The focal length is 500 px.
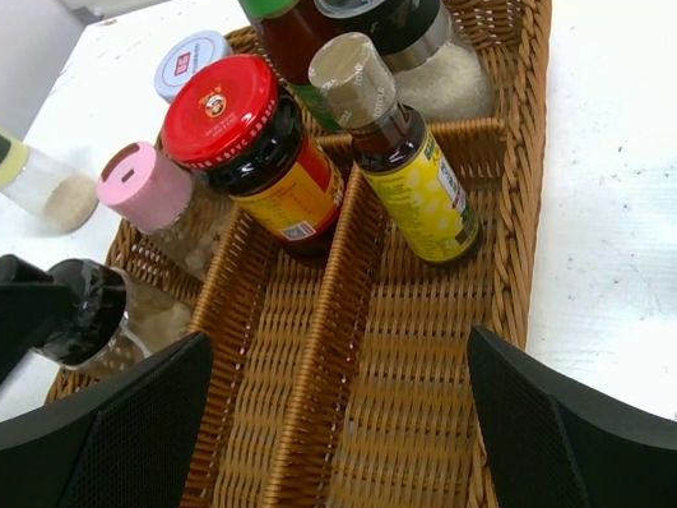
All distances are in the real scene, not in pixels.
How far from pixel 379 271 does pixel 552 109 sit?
159 mm

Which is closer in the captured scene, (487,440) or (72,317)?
(487,440)

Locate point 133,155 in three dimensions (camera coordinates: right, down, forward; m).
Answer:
(-0.126, -0.061, 0.315)

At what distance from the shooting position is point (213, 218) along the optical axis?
13.50 inches

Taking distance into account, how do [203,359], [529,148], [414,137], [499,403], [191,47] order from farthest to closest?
[191,47]
[529,148]
[414,137]
[203,359]
[499,403]

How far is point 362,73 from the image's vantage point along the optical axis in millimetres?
190

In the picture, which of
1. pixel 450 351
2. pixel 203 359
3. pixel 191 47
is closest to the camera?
pixel 203 359

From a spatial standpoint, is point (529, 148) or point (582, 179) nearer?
point (529, 148)

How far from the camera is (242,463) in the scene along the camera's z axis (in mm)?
310

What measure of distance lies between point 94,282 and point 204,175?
91 mm

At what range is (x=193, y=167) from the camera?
0.25m

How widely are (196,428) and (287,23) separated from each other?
228 mm

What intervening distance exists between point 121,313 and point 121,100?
39.8 cm

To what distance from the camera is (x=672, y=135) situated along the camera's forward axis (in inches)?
11.35

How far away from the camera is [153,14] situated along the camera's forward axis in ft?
2.16

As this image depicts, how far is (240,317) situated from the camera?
33.8cm

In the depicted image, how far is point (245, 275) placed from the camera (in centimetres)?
34.3

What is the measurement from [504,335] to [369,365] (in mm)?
102

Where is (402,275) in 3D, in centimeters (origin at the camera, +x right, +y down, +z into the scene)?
(4.1, 1.4, 31.9)

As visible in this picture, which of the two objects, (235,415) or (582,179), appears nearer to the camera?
(582,179)

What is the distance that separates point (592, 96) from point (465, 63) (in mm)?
92

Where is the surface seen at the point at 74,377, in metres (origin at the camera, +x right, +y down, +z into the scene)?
(-0.177, 0.083, 0.337)

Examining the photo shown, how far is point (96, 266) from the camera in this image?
0.950 feet
